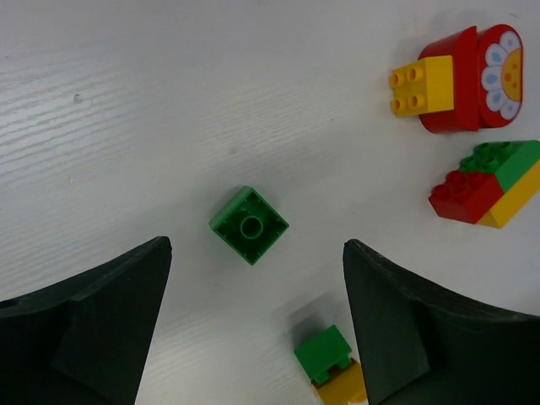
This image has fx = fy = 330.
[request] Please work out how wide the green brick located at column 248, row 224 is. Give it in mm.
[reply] 35 mm
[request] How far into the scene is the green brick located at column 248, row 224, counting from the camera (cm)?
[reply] 18.8 cm
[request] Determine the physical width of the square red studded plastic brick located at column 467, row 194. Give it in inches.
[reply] 1.6 in
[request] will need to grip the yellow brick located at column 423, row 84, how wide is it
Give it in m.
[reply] 0.035 m
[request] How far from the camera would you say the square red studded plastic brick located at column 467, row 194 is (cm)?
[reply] 21.7 cm
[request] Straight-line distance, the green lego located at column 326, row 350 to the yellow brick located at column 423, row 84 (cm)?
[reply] 17.0 cm
